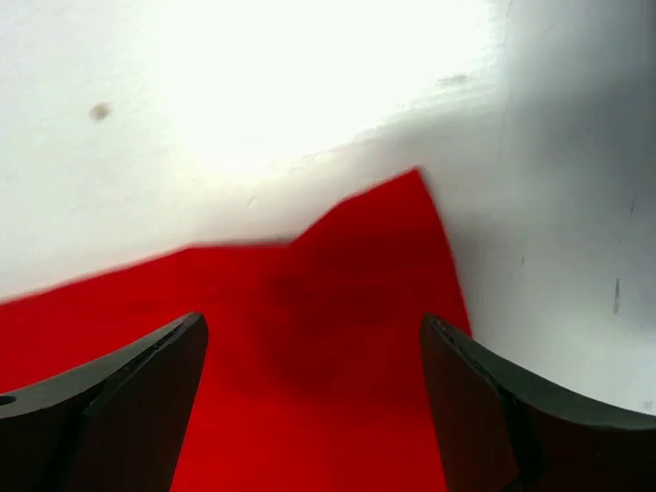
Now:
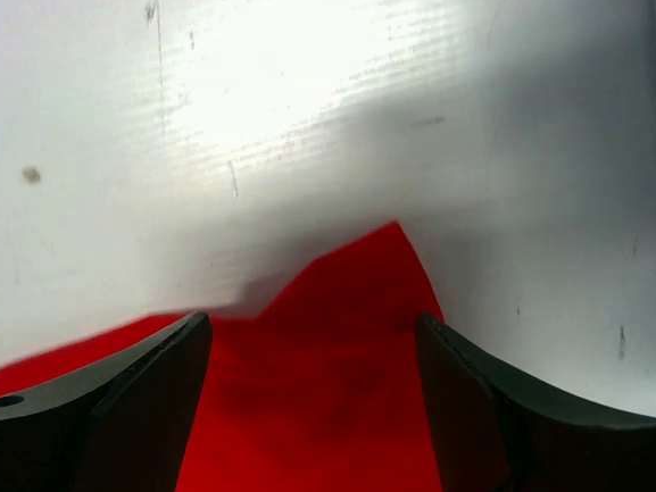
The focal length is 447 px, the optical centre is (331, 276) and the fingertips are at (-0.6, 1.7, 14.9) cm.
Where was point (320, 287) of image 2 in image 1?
[346, 226]
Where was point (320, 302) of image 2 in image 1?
[344, 240]
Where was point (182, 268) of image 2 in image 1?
[225, 204]
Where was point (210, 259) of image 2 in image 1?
[251, 196]
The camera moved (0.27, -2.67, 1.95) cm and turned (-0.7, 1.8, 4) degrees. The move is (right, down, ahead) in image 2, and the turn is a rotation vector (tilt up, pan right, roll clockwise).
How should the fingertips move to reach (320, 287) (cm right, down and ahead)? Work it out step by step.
Match in image 1: (346, 226)
Lens distortion: small
Corrected for the turn = (346, 226) rotated by (0.7, -1.8, -4) degrees = (328, 220)
Disparity in y = 220 - 287 = -67 px
Pixels from centre = 220 - 276 = -56 px
Depth = (focal length * move down - pixels from centre * move ahead) / disparity = (447 * (-2.67) - (-56) * 1.95) / (-67) = (-1193.49 - (-109.2)) / (-67) = -1084.29 / (-67) = 16.2 cm
Right of the camera = (x - centre x) * depth / focal length = (320 - 331) * 16.2 / 447 = -0.4 cm
Down from the camera = (y - centre y) * depth / focal length = (287 - 276) * 16.2 / 447 = 0.4 cm
Offset = (right, down, depth) - fingertips = (-0.4, 0.4, 16.2) - (-0.6, 1.7, 14.9) = (0.2, -1.3, 1.3) cm
If I closed now, would that point be between the fingertips? no
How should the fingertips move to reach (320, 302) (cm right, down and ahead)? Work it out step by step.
Match in image 1: (344, 240)
Lens distortion: small
Corrected for the turn = (344, 240) rotated by (0.7, -1.8, -4) degrees = (327, 234)
Disparity in y = 234 - 302 = -68 px
Pixels from centre = 234 - 276 = -42 px
Depth = (focal length * move down - pixels from centre * move ahead) / disparity = (447 * (-2.67) - (-42) * 1.95) / (-68) = (-1193.49 - (-81.9)) / (-68) = -1111.59 / (-68) = 16.3 cm
Right of the camera = (x - centre x) * depth / focal length = (320 - 331) * 16.3 / 447 = -0.4 cm
Down from the camera = (y - centre y) * depth / focal length = (302 - 276) * 16.3 / 447 = 0.9 cm
Offset = (right, down, depth) - fingertips = (-0.4, 0.9, 16.3) - (-0.6, 1.7, 14.9) = (0.2, -0.8, 1.4) cm
If I closed now, would that point be between the fingertips? maybe
